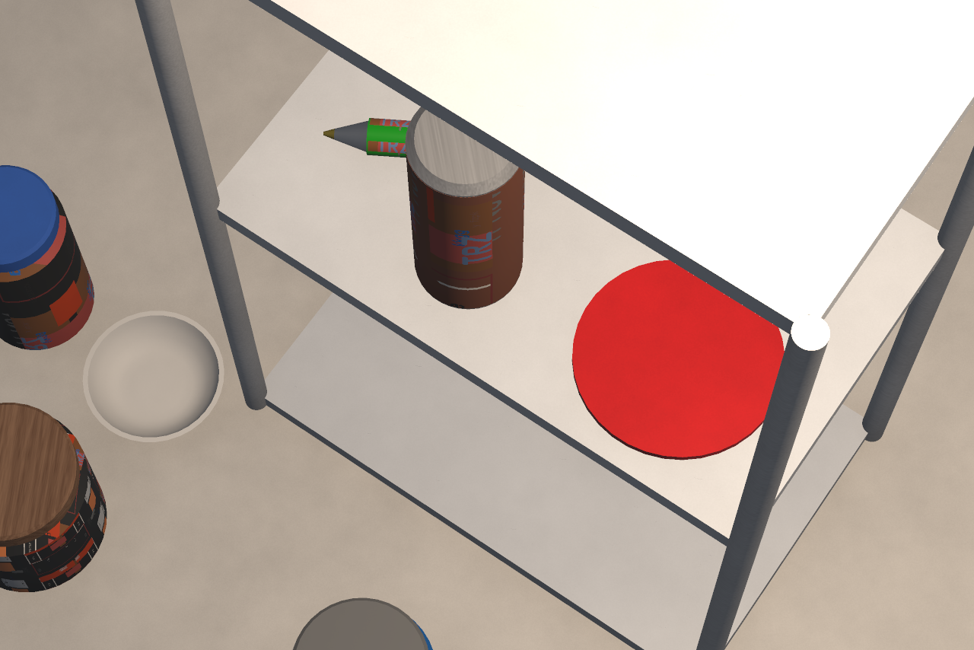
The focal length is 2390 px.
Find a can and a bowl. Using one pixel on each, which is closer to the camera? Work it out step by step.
Can: pixel (463, 215), depth ≈ 105.9 cm
Bowl: pixel (153, 376), depth ≈ 144.1 cm
Compare the depths: 105.9 < 144.1
Closer: can
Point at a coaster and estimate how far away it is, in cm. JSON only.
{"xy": [674, 363], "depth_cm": 114.6}
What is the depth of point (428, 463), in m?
1.410
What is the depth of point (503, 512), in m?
1.398
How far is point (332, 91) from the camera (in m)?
1.208
